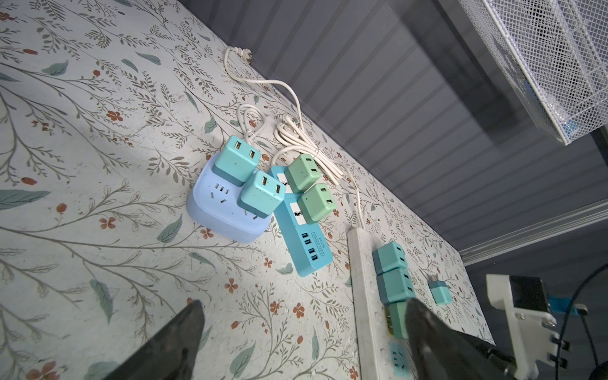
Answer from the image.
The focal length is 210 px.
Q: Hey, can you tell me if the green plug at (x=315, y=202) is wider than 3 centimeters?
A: Yes
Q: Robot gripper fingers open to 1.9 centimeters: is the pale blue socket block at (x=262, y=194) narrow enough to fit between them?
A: No
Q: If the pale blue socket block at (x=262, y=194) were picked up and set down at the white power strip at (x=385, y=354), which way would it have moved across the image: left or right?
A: Right
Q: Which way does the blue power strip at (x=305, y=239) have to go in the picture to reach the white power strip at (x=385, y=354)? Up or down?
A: Down
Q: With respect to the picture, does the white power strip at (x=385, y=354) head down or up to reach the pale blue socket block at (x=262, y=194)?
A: Up
